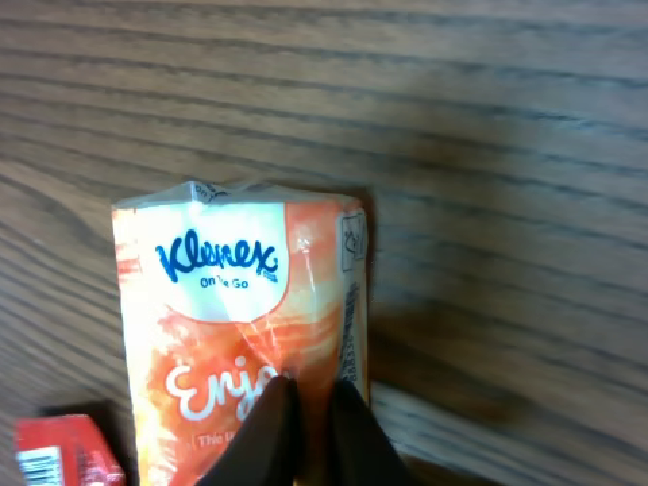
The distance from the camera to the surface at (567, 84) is 8.8 centimeters.
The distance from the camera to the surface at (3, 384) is 14.2 centimeters.
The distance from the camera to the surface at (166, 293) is 9.0 centimeters.
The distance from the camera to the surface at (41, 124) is 12.6 centimeters.
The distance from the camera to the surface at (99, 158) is 12.1 centimeters.
